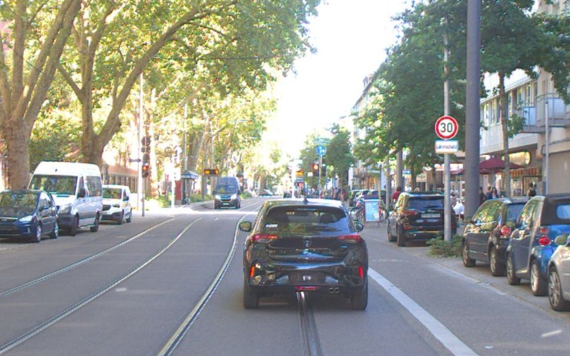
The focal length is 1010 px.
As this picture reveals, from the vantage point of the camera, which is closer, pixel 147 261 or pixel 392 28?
pixel 147 261

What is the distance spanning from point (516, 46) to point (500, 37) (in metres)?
1.06

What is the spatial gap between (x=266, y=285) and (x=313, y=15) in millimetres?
37499

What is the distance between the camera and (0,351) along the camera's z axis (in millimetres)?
10119

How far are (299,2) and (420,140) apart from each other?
8832mm

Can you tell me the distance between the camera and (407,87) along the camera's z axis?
1805 inches

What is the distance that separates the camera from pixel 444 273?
20.0m

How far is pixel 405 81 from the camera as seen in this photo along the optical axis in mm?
45024

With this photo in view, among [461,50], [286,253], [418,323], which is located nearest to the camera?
[418,323]

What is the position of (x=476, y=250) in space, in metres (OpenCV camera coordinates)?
(4.04, 1.46, 21.11)

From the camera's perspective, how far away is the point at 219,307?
44.8 feet

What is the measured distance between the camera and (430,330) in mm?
11631

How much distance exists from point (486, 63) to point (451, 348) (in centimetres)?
1607

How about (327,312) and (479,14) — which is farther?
(479,14)

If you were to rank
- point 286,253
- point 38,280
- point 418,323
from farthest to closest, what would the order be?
point 38,280 > point 286,253 > point 418,323

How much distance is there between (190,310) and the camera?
1338 centimetres

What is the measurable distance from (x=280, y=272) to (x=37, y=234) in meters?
20.5

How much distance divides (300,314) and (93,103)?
167 ft

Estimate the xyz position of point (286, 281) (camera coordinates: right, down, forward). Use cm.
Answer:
(2, 126, 1284)

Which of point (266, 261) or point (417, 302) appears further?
point (417, 302)

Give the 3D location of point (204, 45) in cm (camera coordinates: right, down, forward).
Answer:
(-465, -727, 5808)

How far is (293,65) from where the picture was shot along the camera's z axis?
55108 mm

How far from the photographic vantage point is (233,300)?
580 inches
